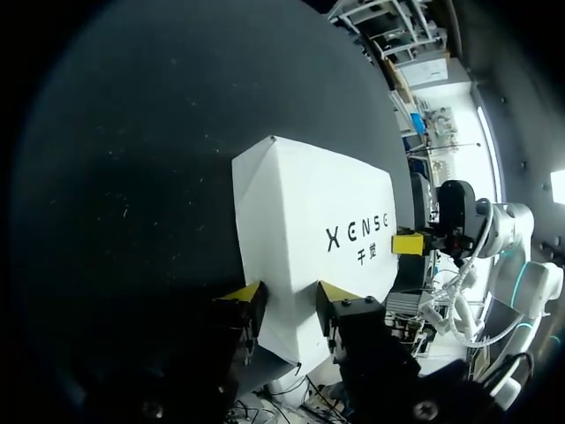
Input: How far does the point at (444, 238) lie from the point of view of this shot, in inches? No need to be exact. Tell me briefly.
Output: The depth is 7 in.
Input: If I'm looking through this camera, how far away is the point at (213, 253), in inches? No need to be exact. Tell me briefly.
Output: Its depth is about 4 in.
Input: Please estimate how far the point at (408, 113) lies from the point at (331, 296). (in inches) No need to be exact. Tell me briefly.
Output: That's roughly 72 in.
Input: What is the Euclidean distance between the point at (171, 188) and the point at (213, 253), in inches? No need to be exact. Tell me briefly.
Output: Around 2 in, point to point.
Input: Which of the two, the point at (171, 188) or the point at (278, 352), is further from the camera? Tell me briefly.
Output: The point at (278, 352) is further.
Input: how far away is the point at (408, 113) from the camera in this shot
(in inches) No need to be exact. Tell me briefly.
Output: It's about 48 in away.
